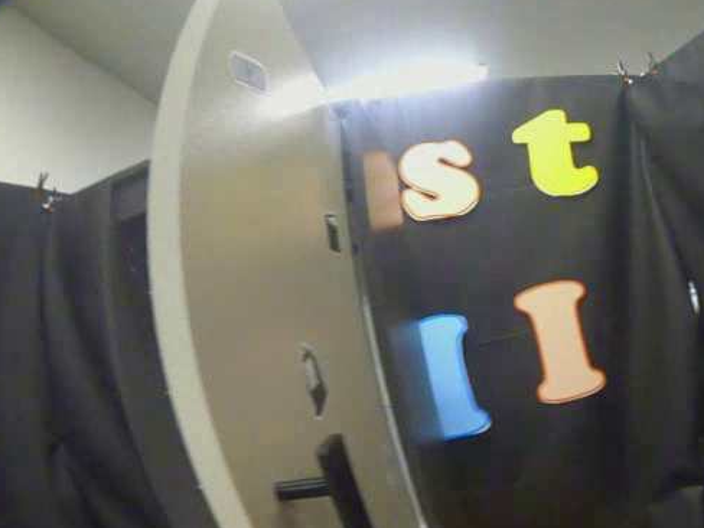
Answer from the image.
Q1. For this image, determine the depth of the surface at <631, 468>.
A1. Roughly 830 mm from the viewpoint.

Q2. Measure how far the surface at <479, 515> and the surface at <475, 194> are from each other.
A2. Around 868 mm, point to point.

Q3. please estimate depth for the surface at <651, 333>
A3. I'd estimate 841 mm.

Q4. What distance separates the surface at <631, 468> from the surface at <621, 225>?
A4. The distance is about 673 mm.

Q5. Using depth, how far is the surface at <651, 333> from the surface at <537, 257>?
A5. My estimate is 330 mm.

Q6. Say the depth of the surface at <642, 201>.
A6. It's roughly 903 mm from the lens.

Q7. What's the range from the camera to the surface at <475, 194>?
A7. 1054 mm.

